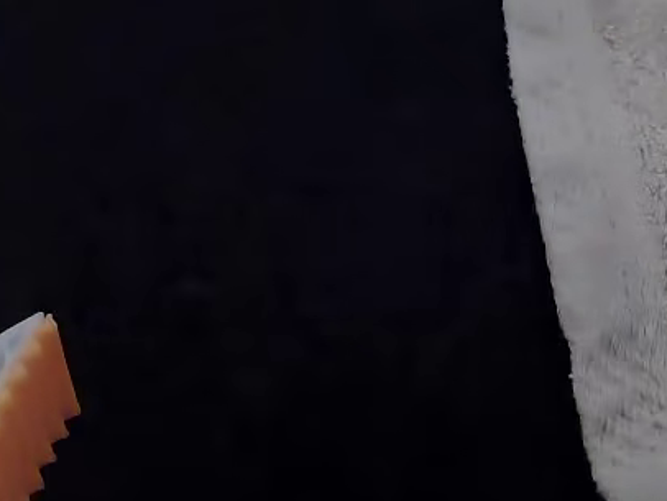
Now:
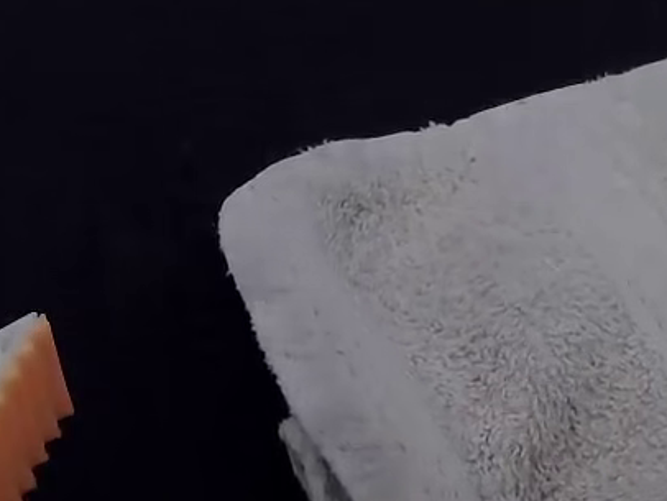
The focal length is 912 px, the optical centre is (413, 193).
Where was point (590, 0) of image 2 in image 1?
out of view
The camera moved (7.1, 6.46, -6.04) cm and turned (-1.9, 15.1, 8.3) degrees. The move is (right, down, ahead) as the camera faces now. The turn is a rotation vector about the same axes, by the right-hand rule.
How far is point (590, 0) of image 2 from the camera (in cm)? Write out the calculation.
Same point in image 1: out of view, so can't triangulate
Depth ≈ 22.5 cm
